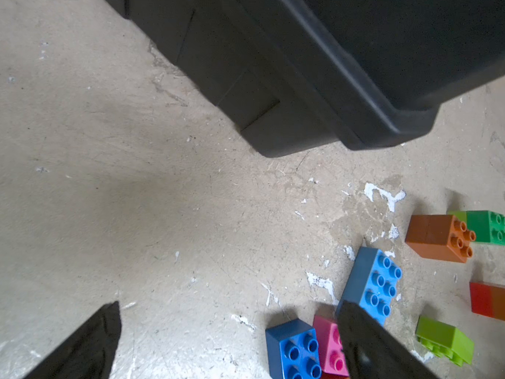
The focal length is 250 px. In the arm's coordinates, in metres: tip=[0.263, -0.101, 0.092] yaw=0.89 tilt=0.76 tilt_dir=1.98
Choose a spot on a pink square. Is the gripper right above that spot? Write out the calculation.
Pink square: at (332, 361)
Where the gripper would land: (185, 279)
Gap right in the picture ≈ 0.105 m
Gap up in the picture ≈ -0.058 m
Picture right, in the arm's axes = (cos(yaw), sin(yaw)) = (cos(0.89), sin(0.89)) = (0.629, 0.777)
Picture up, in the arm's axes = (-sin(yaw), cos(yaw)) = (-0.777, 0.629)
Move = gap right · picture right + gap up · picture up = 0.105 · (0.629, 0.777) + (-0.058) · (-0.777, 0.629) = (0.111, 0.045) m
Target = tip + move = (0.263, -0.101) + (0.111, 0.045) = (0.374, -0.056) m
Length of the move = √(0.111² + 0.045²) = 0.120 m
Lined up (within 0.02 m)? 0.120 ≥ 0.02, so no
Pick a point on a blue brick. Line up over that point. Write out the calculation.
Blue brick: at (293, 347)
Where the gripper would land: (185, 279)
Gap right in the picture ≈ 0.070 m
Gap up in the picture ≈ -0.044 m
Picture right, in the arm's axes = (cos(yaw), sin(yaw)) = (cos(0.89), sin(0.89)) = (0.629, 0.777)
Picture up, in the arm's axes = (-sin(yaw), cos(yaw)) = (-0.777, 0.629)
Move = gap right · picture right + gap up · picture up = 0.070 · (0.629, 0.777) + (-0.044) · (-0.777, 0.629) = (0.078, 0.027) m
Target = tip + move = (0.263, -0.101) + (0.078, 0.027) = (0.341, -0.074) m
Length of the move = √(0.078² + 0.027²) = 0.083 m
Lined up already (within 0.02 m)? 0.083 ≥ 0.02, so no
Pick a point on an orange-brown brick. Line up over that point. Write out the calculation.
Orange-brown brick: at (438, 237)
Where the gripper would land: (185, 279)
Gap right in the picture ≈ 0.233 m
Gap up in the picture ≈ 0.022 m
Picture right, in the arm's axes = (cos(yaw), sin(yaw)) = (cos(0.89), sin(0.89)) = (0.629, 0.777)
Picture up, in the arm's axes = (-sin(yaw), cos(yaw)) = (-0.777, 0.629)
Move = gap right · picture right + gap up · picture up = 0.233 · (0.629, 0.777) + 0.022 · (-0.777, 0.629) = (0.129, 0.195) m
Target = tip + move = (0.263, -0.101) + (0.129, 0.195) = (0.392, 0.094) m
Length of the move = √(0.129² + 0.195²) = 0.234 m
Lined up already (within 0.02 m)? 0.234 ≥ 0.02, so no
